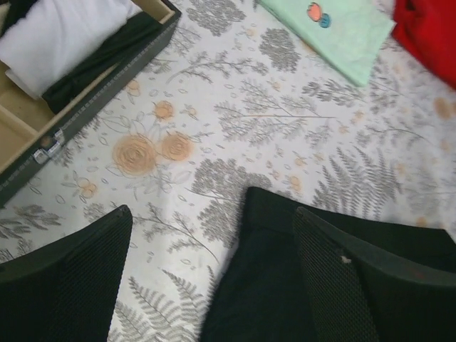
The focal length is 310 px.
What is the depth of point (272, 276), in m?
0.311
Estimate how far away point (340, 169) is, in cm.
38.0
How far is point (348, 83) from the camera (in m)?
0.420
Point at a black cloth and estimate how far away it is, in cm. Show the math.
Location: (122, 45)
Edge pixels: (50, 108), (153, 18)
Apparent span = √((153 - 50)² + (108 - 18)²) = 137 px
True span ≈ 11.2 cm
Depth = focal length × true span / apparent span = 310 × 11.2 / 137 = 25.3 cm
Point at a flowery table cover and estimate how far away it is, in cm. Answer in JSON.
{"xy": [238, 114], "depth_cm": 33.9}
